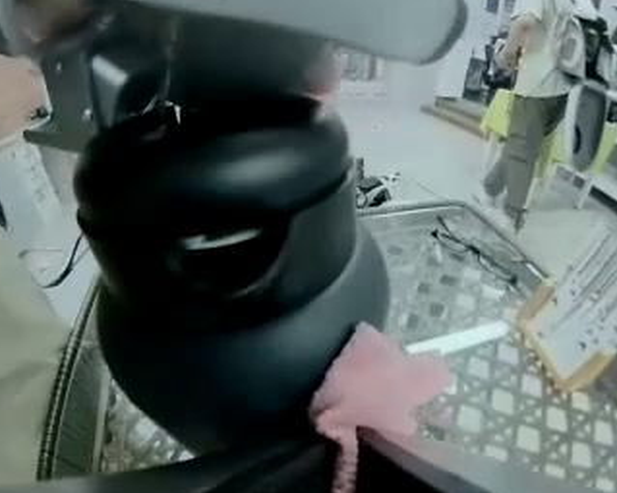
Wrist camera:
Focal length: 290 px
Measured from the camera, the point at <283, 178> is 9.1 cm away.
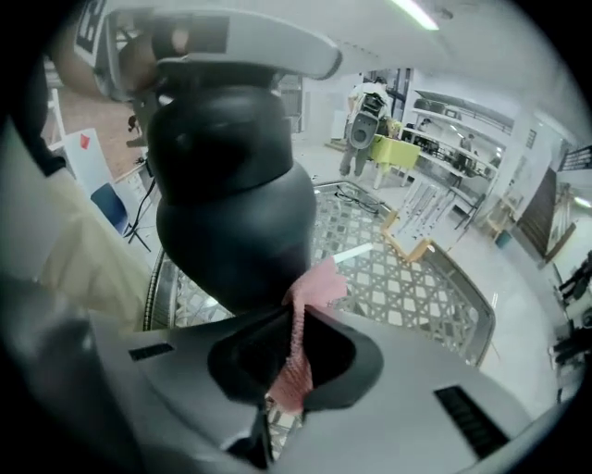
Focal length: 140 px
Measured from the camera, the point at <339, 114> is 374.9 cm away.
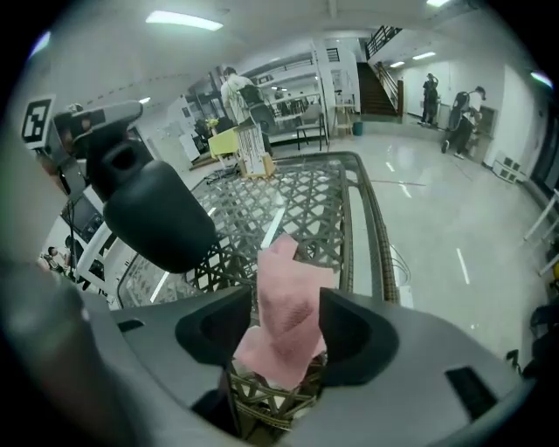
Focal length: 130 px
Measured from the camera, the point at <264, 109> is 148.0 cm away.
